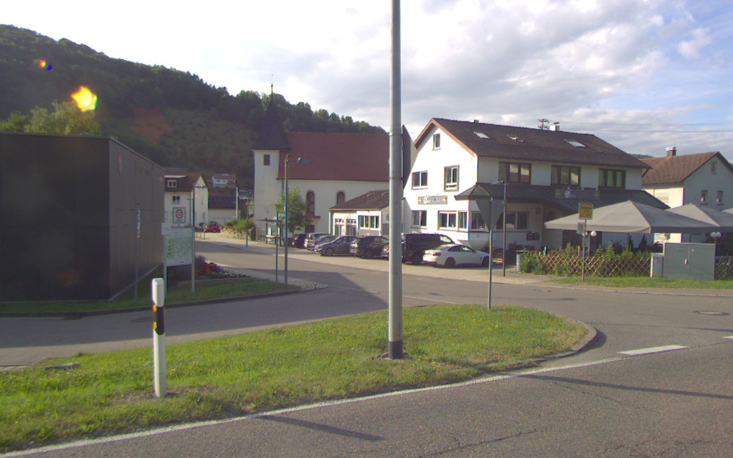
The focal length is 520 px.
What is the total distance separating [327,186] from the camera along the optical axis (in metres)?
67.0

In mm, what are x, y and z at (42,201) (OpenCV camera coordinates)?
(-11372, -930, 17827)

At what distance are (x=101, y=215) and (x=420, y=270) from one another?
15542 mm

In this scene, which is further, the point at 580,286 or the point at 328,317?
the point at 580,286

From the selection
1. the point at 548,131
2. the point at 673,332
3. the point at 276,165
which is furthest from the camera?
the point at 276,165

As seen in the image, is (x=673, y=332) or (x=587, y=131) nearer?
(x=673, y=332)

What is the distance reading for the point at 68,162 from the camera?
17.9m

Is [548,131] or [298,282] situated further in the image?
[548,131]

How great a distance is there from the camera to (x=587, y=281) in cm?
2091

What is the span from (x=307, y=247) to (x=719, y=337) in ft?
126

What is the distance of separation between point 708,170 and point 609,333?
49438mm

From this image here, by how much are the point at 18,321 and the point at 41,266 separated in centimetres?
498

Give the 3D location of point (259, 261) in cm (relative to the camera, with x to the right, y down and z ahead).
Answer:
(-671, 194, 3221)

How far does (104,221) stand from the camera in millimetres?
18356

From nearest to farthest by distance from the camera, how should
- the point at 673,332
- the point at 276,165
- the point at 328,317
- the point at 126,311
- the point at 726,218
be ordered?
the point at 673,332, the point at 328,317, the point at 126,311, the point at 726,218, the point at 276,165

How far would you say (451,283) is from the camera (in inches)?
773

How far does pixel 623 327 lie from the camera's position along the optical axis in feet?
31.6

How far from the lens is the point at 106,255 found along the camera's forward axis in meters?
18.5

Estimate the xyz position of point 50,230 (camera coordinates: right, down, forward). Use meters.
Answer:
(-11.18, 0.05, 17.93)

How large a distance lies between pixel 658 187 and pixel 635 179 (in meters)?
9.95

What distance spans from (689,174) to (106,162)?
4899cm

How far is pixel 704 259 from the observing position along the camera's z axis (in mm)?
22383

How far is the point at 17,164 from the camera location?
17.6 m
